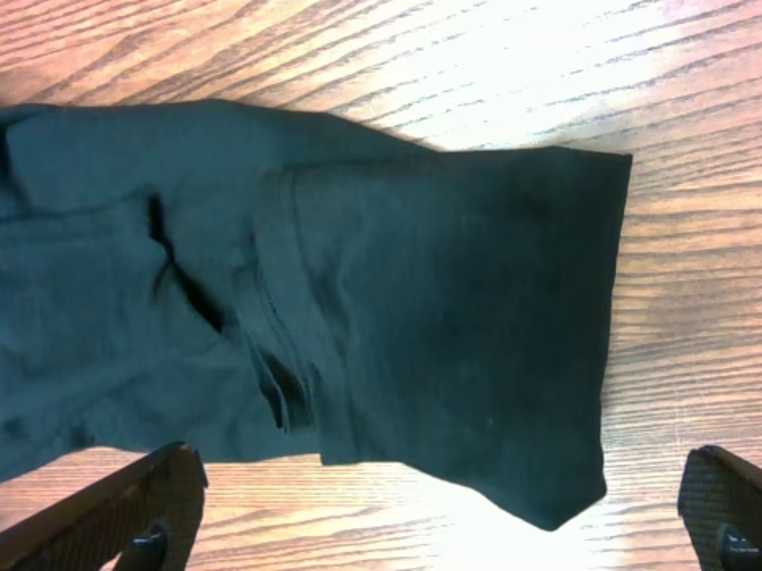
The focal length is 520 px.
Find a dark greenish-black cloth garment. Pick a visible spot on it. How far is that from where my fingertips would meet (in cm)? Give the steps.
Where the fingertips would meet: at (440, 472), depth ≈ 9.5 cm
Dark greenish-black cloth garment: at (261, 284), depth ≈ 23.9 cm
Ahead = object depth − fingertip depth = 23.9 − 9.5 = 14.4 cm
Right of the fingertips ≈ -8.4 cm
Down from the fingertips ≈ -3.4 cm
Distance = √(ahead² + right² + down²) = √(14.4² + (-8.4)² + (-3.4)²) = 17.0 cm
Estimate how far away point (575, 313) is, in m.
0.219
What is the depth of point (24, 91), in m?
0.278
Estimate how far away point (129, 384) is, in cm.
28.4
